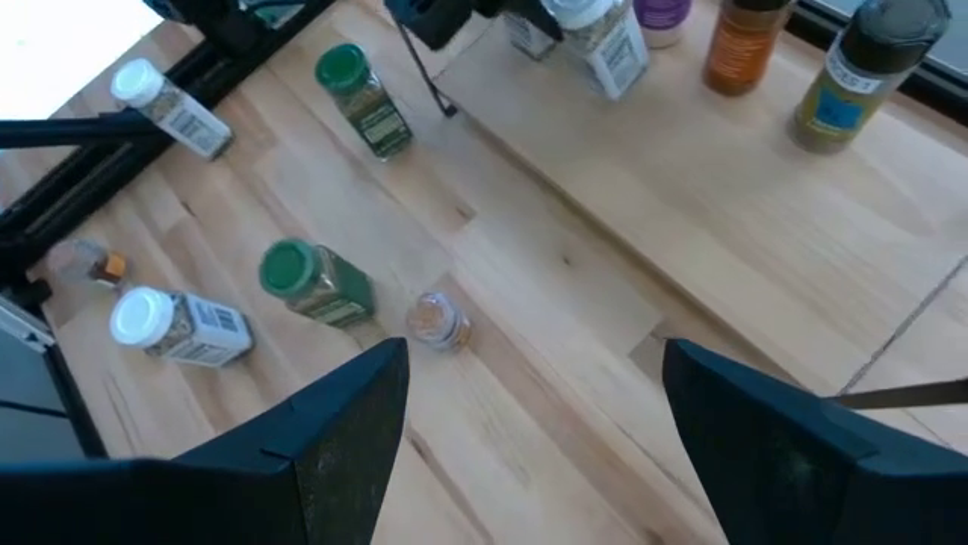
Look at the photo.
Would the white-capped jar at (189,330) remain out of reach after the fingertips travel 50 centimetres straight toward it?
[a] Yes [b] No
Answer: [b] No
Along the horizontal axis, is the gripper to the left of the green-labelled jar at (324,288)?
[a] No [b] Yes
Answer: [a] No
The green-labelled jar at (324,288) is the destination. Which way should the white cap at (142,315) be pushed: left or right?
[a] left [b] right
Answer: [b] right
